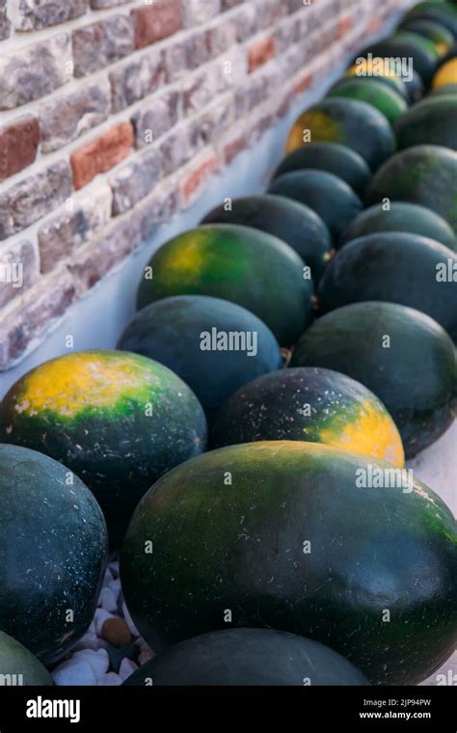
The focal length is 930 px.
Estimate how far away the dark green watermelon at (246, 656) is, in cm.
125.2
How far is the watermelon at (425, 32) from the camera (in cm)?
549.2
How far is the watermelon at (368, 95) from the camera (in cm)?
408.6
